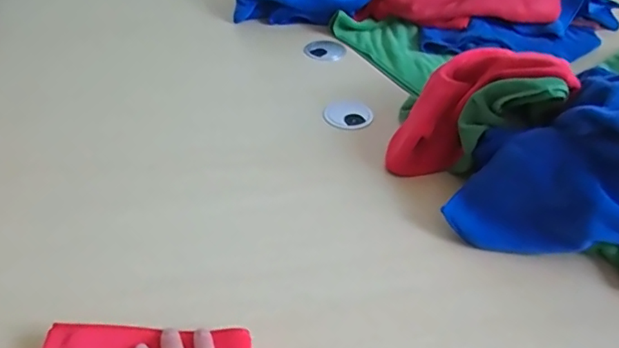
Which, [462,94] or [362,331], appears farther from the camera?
[462,94]

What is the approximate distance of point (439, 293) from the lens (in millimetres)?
543

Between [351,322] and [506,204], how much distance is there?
199mm

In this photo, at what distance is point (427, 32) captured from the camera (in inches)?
37.66

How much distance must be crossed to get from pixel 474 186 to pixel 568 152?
9.6 cm

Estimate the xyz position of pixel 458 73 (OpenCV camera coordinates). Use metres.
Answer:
(0.188, -0.127, 0.696)

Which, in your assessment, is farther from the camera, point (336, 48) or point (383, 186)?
point (336, 48)

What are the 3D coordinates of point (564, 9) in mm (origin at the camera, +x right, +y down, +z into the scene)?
(455, -294, 983)

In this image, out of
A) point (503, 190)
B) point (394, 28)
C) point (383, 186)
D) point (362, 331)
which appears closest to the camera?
point (362, 331)

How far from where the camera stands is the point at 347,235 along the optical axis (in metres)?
0.590

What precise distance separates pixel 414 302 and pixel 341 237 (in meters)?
0.102

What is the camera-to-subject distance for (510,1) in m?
0.931

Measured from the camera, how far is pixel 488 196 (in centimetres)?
57.0

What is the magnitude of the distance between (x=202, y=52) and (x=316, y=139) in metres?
0.283

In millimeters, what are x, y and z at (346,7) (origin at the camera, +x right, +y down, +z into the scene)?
(67, -302, 996)

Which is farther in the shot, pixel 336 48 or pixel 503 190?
pixel 336 48

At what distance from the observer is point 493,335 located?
0.502 metres

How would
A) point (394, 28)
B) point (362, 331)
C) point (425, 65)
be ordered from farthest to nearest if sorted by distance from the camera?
point (394, 28)
point (425, 65)
point (362, 331)

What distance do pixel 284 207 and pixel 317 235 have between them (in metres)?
0.053

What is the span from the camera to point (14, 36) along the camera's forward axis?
109.4 centimetres

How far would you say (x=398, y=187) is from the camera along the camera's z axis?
66.2 centimetres

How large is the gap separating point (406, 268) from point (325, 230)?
0.310 feet

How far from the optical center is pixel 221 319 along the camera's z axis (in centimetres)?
51.2
